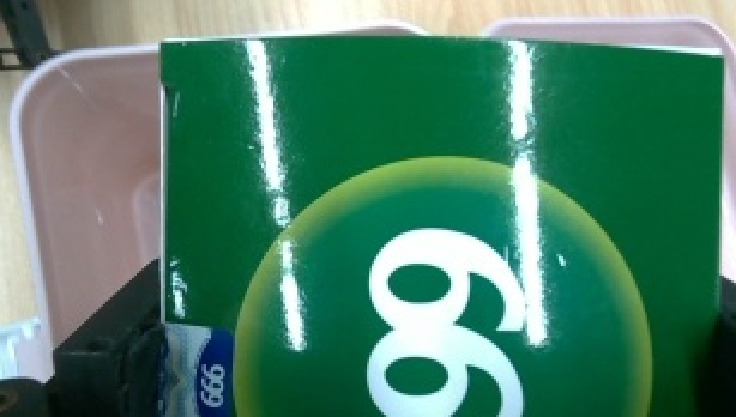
Give a pixel on a glossy green carton, and its distance along the optical axis in mm.
x=442, y=192, 71 mm

